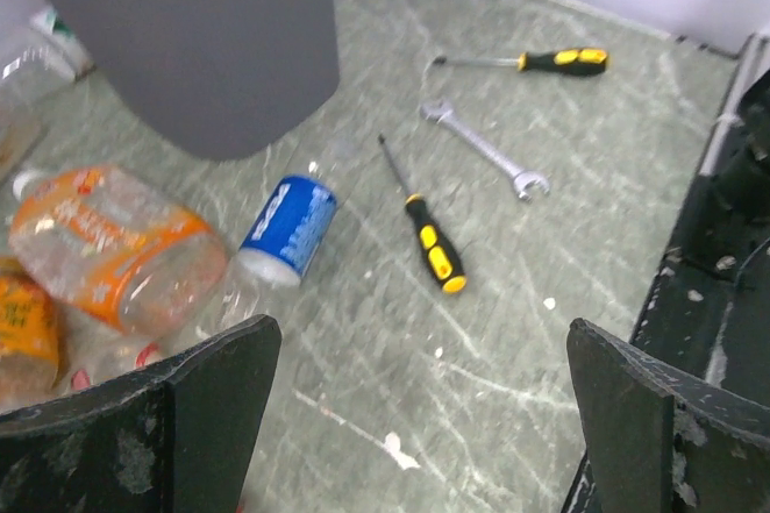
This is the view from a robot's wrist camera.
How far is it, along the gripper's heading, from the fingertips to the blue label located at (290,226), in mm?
196 mm
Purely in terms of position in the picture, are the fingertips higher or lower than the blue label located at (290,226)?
lower
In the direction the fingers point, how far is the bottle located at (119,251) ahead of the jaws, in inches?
6.2 in
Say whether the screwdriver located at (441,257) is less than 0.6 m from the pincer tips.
yes
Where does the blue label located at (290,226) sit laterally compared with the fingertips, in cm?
11.7 cm left
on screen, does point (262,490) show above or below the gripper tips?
below
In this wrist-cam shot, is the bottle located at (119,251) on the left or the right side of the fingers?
left
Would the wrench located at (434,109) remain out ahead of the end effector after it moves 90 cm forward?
no
